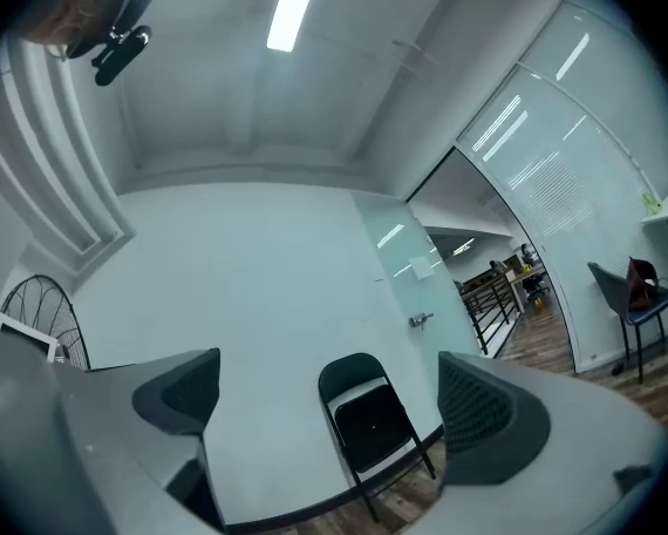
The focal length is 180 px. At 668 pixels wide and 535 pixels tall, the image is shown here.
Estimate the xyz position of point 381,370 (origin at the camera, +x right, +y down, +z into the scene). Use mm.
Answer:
(314, 663, 1037)

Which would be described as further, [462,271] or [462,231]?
[462,271]

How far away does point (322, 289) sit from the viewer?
1224 millimetres

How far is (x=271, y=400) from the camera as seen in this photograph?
0.778 meters

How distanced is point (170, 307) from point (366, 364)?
1.240 m

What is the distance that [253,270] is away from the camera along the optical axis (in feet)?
3.572

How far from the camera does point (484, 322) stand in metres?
2.676

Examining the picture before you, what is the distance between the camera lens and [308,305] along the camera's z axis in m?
1.129

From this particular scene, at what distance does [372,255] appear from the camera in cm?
156.8

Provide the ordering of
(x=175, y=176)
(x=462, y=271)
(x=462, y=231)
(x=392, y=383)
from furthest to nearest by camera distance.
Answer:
(x=462, y=271)
(x=462, y=231)
(x=175, y=176)
(x=392, y=383)

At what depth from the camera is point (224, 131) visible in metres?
1.489

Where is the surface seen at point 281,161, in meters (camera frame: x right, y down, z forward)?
(-0.627, -1.310, 1.934)

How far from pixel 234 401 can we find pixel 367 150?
3.290m

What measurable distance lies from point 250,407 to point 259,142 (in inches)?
104.50

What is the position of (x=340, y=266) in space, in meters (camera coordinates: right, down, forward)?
(0.050, -0.005, 1.372)

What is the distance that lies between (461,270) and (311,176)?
628.7cm

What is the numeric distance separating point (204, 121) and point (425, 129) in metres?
2.470

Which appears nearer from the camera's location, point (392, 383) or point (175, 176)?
point (392, 383)

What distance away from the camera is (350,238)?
156.2 centimetres

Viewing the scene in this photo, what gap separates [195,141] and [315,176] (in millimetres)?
1513

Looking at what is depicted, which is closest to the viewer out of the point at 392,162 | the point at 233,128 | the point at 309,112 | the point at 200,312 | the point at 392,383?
the point at 200,312

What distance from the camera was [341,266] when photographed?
1.377m

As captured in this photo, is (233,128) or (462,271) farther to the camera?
(462,271)
